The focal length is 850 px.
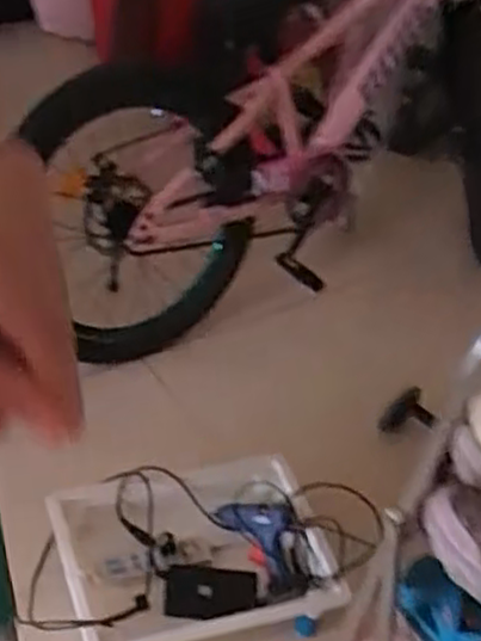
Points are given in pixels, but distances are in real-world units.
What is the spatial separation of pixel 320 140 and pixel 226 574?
83.2 cm

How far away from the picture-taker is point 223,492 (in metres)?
1.344

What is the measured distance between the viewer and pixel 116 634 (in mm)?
1119

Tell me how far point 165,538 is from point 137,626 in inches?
6.25

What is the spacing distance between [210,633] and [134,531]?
0.676 feet

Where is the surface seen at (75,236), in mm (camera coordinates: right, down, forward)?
(-293, -140, 1564)

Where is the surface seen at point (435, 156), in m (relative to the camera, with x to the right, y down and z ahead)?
(0.419, -0.339, 1.949)

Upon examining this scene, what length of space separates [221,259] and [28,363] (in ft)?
4.817

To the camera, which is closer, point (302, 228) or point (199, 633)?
point (199, 633)

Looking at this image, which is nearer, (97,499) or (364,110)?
(97,499)

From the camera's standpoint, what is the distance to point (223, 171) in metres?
1.530

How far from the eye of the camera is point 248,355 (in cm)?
182.1

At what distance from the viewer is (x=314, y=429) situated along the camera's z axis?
184.5cm

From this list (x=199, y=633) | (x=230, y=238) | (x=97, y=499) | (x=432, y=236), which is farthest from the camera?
(x=432, y=236)

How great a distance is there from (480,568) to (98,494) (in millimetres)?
698

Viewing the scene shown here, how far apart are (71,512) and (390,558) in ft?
1.850

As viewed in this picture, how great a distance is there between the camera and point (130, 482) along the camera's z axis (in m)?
1.317

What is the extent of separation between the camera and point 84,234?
5.125ft

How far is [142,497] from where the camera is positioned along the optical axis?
132.2 centimetres

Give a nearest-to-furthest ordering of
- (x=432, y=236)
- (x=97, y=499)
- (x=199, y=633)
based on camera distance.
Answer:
(x=199, y=633) < (x=97, y=499) < (x=432, y=236)

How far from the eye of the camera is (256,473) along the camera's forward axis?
1343 mm

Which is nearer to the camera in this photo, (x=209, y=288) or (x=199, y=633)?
(x=199, y=633)

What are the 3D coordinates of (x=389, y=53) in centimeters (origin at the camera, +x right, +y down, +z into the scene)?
(26.6, -46.3, 165.6)
